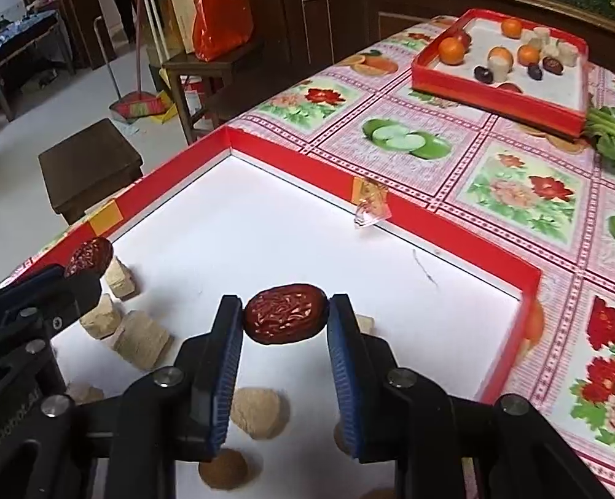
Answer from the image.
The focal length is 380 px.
**Question:** What's nearer the camera in this picture, the point at <274, 144> or the point at <378, 23>? Answer in a sentence.
**Answer:** Pretty sure it's the point at <274, 144>.

**Question:** Which has the larger depth value, the point at <515, 274> or the point at <376, 483>? Tell me briefly.
**Answer:** Looks like the point at <515, 274>.

**Question:** Quick one: depth of the point at <7, 96>? Tell me briefly.
**Answer:** Close to 215.6 centimetres.

**Question:** Work out how far the point at <484, 353> is from the camera's viewpoint. Tell me briefly.
**Answer:** 16.1 centimetres from the camera.

**Question:** what is distance of the point at <106, 115> to the camera
Tell me briefly.
**Answer:** Looks like 185.0 centimetres.

**Question:** I'd like to know the distance between the point at <376, 483> and the point at <106, 115>. Tell me briefly.
**Answer:** Best guess: 225.1 centimetres.

**Question:** Report the point-to-point distance between the point at <484, 353> and the point at <378, 23>. Tell me briefly.
**Answer:** Somewhere around 117.6 centimetres.

**Question:** So how far is the point at <515, 274> from the point at <274, 144>? Tell me briefly.
**Answer:** Straight line: 16.5 centimetres.

